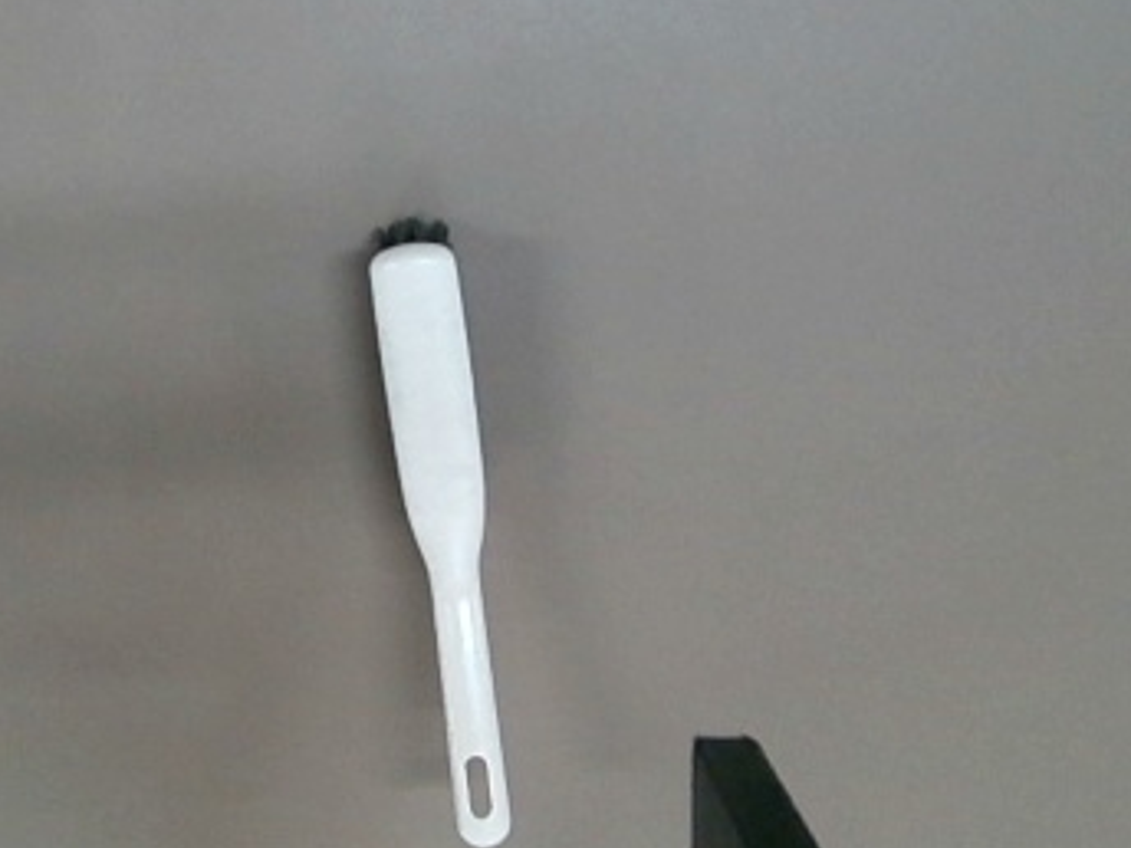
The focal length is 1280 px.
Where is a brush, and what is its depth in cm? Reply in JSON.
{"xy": [438, 478], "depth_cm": 58.7}
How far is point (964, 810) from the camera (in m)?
0.67
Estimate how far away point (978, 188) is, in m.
0.60
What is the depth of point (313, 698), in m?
0.66
